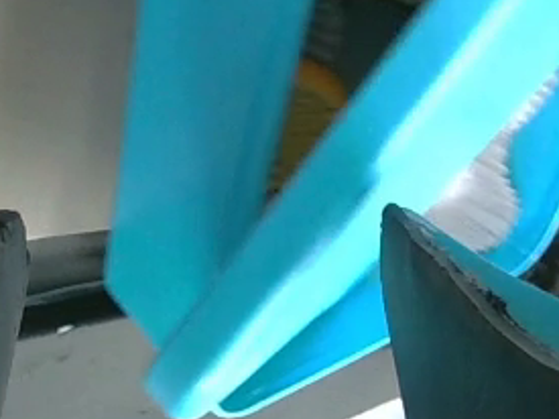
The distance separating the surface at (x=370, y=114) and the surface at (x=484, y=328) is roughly 50 mm.
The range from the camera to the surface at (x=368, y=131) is 137 mm.
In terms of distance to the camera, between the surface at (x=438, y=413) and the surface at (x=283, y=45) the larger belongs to the surface at (x=283, y=45).
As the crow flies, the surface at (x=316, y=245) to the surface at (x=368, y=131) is 22 mm.
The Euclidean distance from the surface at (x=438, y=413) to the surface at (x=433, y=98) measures 50 mm.
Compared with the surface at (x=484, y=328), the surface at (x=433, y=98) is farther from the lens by 38 mm.
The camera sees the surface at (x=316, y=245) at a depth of 143 mm.
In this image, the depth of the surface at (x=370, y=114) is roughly 136 mm.
